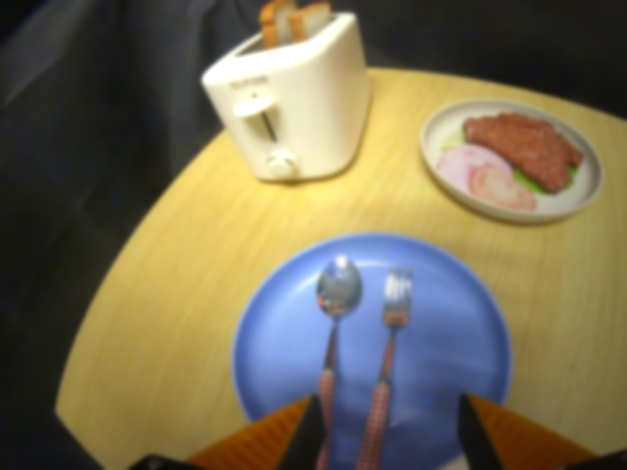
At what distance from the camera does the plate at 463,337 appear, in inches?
Roughly 8.3 in.
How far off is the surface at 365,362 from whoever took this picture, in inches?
Roughly 8.9 in.
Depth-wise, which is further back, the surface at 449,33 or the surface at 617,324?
The surface at 449,33.
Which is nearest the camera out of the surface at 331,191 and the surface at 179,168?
The surface at 331,191.
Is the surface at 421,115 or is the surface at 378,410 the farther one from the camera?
The surface at 421,115.
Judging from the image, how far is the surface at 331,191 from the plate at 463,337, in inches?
Roughly 8.5 in.
